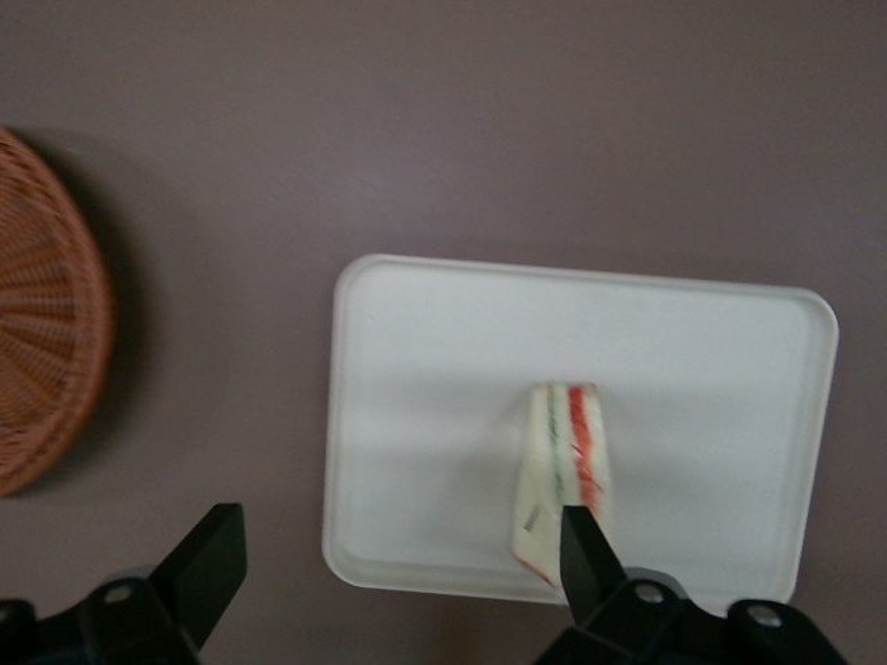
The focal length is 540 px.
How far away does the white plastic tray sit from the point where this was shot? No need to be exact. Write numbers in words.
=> forty-two centimetres
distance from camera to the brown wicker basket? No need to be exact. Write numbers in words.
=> forty-one centimetres
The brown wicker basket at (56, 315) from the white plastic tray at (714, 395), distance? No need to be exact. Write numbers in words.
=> fifty-one centimetres
